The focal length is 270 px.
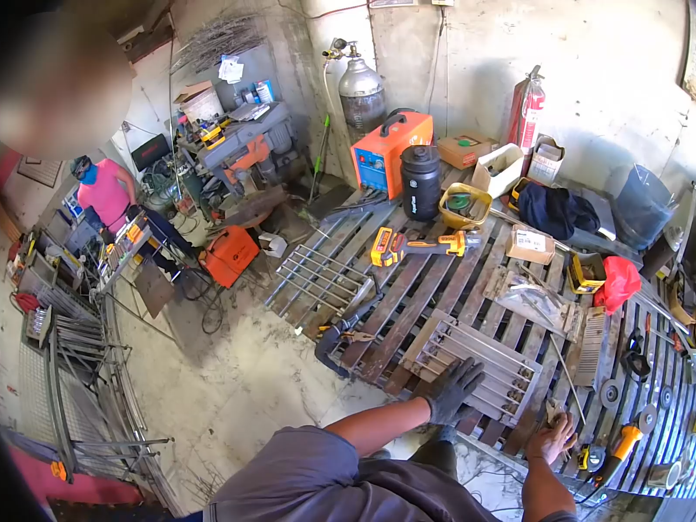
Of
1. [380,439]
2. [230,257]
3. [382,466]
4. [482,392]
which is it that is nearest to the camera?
[382,466]

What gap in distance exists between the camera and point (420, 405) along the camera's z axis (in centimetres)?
53.6

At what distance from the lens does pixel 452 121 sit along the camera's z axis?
1244 mm

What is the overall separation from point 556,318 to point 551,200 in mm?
461

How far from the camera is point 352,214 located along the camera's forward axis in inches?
40.61

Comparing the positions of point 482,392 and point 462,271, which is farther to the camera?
point 462,271

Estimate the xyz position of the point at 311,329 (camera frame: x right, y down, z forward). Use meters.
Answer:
(-0.115, 0.208, 0.803)

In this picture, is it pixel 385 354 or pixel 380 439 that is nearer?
pixel 380 439

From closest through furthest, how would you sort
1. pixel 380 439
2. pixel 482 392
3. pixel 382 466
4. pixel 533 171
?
pixel 382 466, pixel 380 439, pixel 482 392, pixel 533 171

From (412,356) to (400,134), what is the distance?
2.610 feet

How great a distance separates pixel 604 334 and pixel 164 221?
9.782ft

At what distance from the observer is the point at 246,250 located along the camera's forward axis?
6.831ft

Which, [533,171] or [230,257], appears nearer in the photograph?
[533,171]

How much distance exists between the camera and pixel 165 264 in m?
2.412

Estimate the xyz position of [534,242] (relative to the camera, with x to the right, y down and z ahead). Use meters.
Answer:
(0.616, -0.067, 0.732)

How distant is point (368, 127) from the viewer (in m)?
1.202

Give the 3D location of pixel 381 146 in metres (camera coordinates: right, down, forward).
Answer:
(0.113, -0.415, 0.902)

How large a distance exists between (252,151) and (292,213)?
2.434ft

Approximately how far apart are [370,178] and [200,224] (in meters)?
2.430

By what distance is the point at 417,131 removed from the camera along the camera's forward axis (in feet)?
3.189

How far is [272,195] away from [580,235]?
1.560 metres

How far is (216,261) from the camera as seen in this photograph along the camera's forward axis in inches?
77.29

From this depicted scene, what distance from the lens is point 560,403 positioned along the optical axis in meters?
0.486
